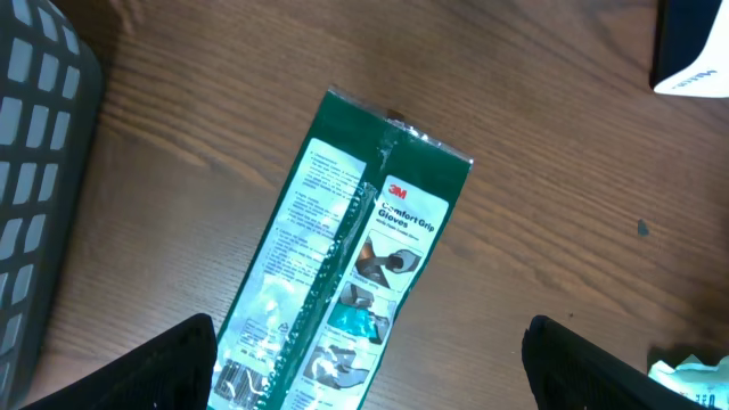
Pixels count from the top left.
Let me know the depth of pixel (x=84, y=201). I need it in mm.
303
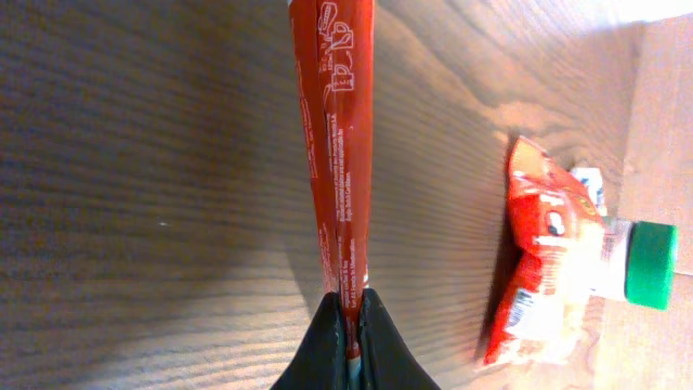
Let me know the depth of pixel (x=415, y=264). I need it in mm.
179
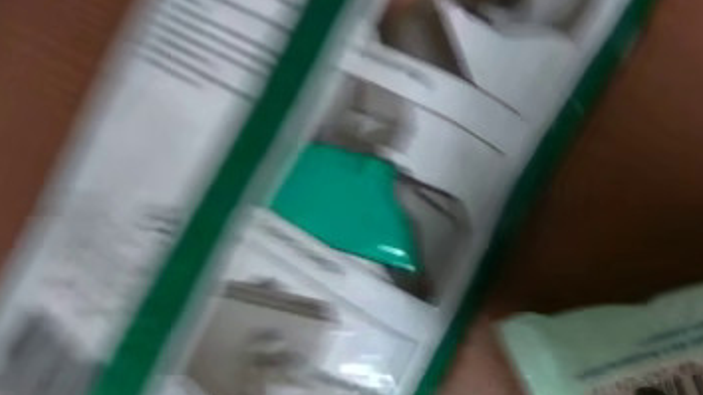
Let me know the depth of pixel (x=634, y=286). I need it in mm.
139
